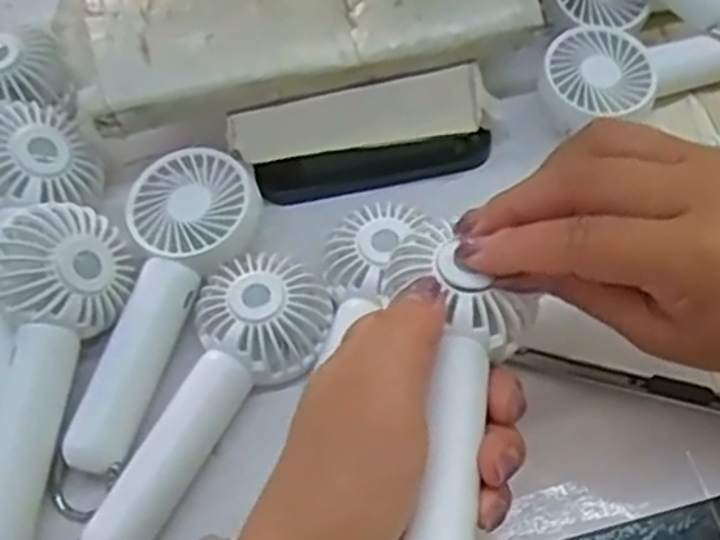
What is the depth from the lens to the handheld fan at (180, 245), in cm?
37.5
